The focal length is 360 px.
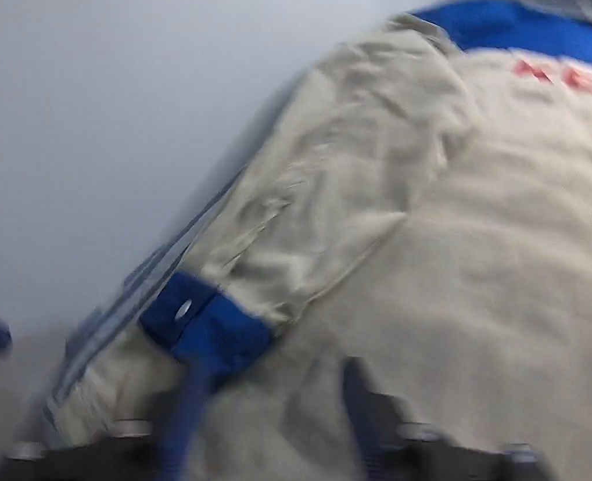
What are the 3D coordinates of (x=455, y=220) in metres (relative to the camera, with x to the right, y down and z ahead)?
(0.090, -0.012, 0.189)

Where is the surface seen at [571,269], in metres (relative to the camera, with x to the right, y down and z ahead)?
(0.140, 0.012, 0.142)

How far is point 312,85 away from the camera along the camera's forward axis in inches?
12.95

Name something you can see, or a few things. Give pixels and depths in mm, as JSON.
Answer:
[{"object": "blue cuff", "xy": [204, 323], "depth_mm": 197}, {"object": "jacket", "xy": [526, 243], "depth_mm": 162}]

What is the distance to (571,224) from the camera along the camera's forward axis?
0.16 metres

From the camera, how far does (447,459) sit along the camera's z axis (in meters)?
0.06

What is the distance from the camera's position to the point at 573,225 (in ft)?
0.51

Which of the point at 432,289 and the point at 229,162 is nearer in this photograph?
the point at 432,289

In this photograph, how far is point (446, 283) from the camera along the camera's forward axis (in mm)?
165

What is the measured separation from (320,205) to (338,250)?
0.04m

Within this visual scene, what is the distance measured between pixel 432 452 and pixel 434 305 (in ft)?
0.33

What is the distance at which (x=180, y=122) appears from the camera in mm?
331

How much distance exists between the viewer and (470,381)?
0.13m

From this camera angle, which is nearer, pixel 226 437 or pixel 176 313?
pixel 226 437

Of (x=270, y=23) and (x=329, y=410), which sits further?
(x=270, y=23)

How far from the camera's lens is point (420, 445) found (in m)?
0.07

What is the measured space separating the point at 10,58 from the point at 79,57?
6.4 centimetres

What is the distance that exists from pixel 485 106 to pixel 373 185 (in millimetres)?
130
